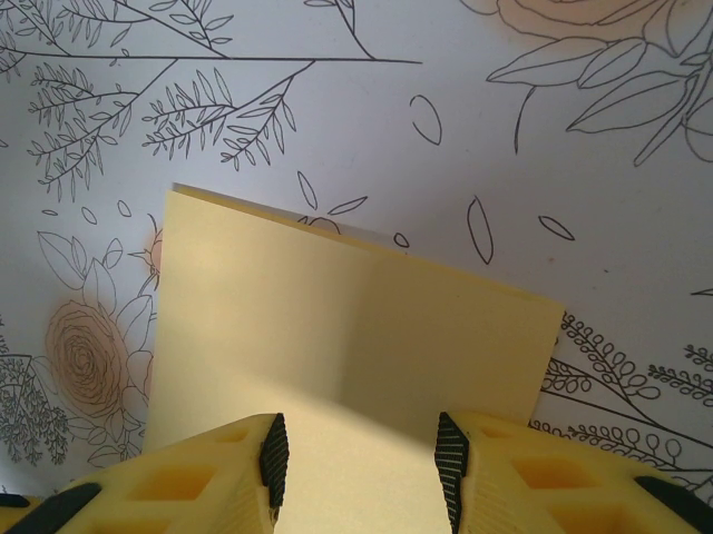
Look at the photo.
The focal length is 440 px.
The spot at pixel [459, 337] closer than 6.8 centimetres to the lens? Return JSON. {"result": false}
The spot at pixel [533, 421] closer than 5 centimetres to the lens? Return JSON. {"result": false}
The spot at pixel [149, 55] closer than 30 centimetres to the lens? Return JSON. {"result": true}
The spot at pixel [357, 62] closer than 6 centimetres to the lens? Return JSON. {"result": false}
The spot at pixel [474, 514] closer than 3.2 centimetres to the lens? Return JSON. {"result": false}
